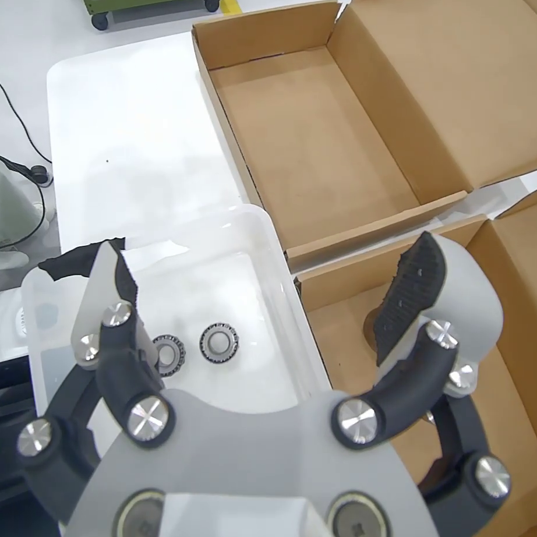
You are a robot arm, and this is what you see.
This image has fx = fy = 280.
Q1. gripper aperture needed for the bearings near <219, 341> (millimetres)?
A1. The bearings near <219, 341> is roughly 37 millimetres across.

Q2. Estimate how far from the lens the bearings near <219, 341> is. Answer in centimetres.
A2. The range from the camera to the bearings near <219, 341> is 27.5 centimetres.

